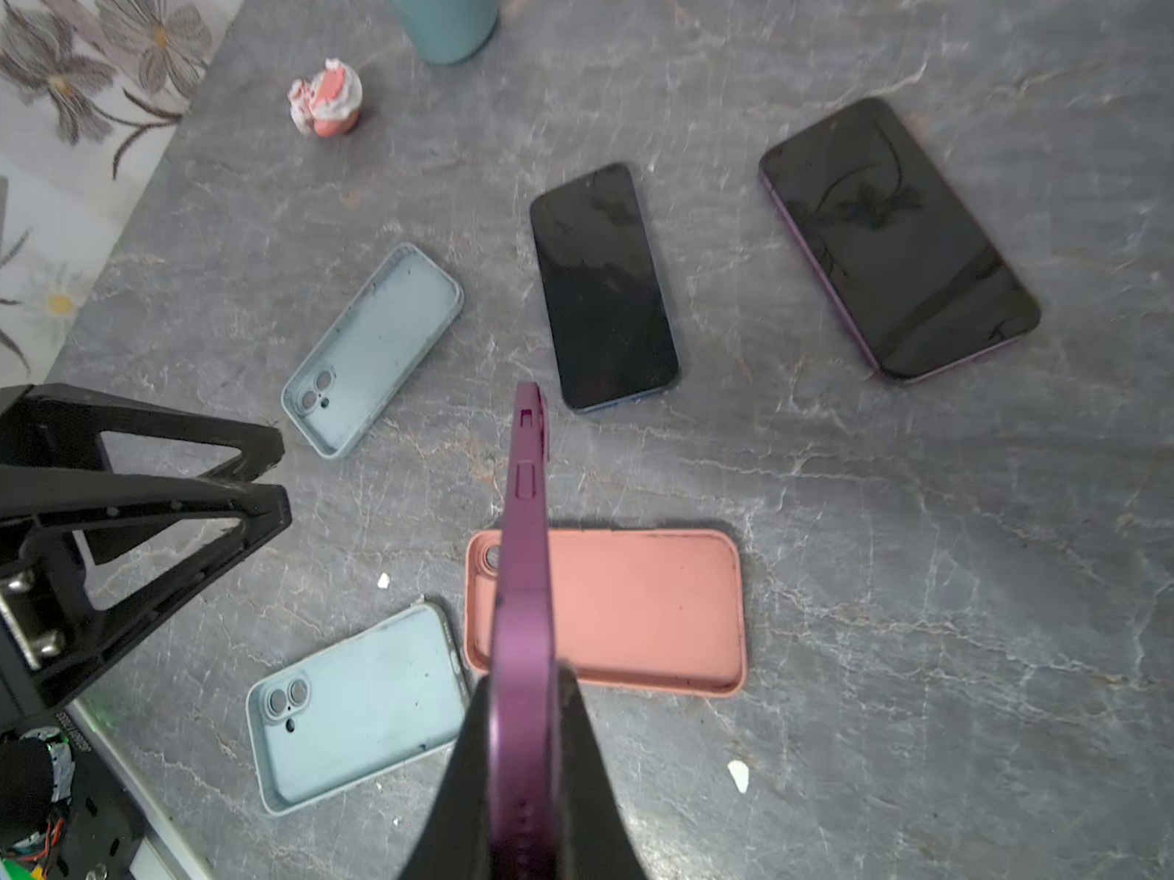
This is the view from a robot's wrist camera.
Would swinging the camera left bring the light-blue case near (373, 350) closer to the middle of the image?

yes

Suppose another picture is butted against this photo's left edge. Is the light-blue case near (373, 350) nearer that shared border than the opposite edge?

yes

